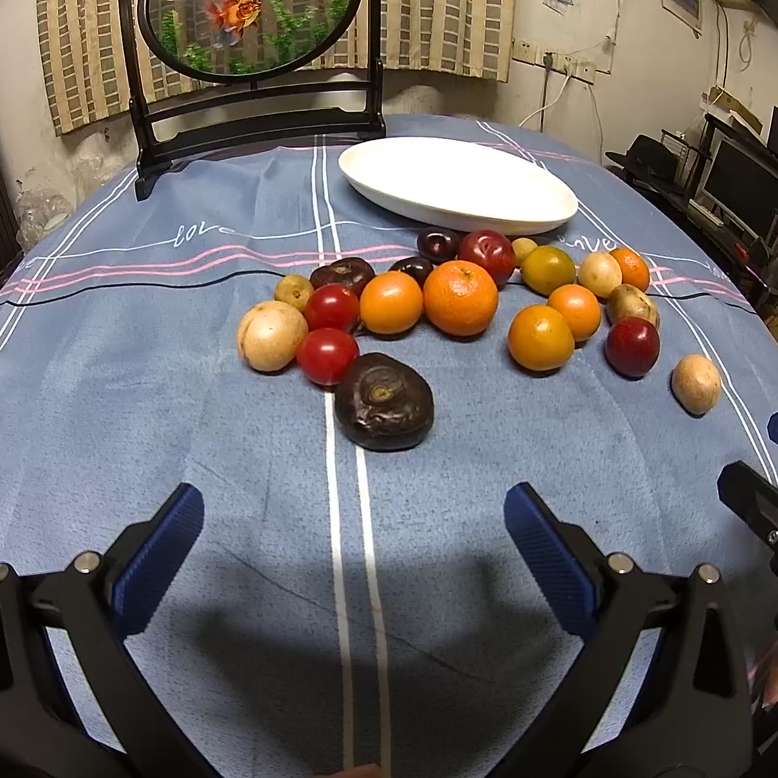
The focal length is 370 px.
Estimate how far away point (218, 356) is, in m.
0.21
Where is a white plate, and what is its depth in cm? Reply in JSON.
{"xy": [457, 185], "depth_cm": 36.1}
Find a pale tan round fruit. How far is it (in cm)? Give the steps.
Position in the image: (270, 330)
Edge pixels: (251, 367), (287, 304)
Size in the image = √((287 - 251)² + (367 - 304)²) = 73 px
Real size ≈ 3.9 cm
Depth = focal length · real size / size in the image = 370 · 3.9 / 73 = 19.8 cm
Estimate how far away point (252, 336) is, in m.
0.19
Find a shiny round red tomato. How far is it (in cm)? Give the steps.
Position in the image: (327, 352)
Edge pixels: (308, 378), (342, 331)
Size in the image = √((342 - 308)² + (378 - 331)²) = 58 px
Real size ≈ 2.9 cm
Depth = focal length · real size / size in the image = 370 · 2.9 / 58 = 18.5 cm
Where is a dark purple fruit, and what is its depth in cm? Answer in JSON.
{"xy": [437, 244], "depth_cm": 25.1}
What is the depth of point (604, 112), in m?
0.83
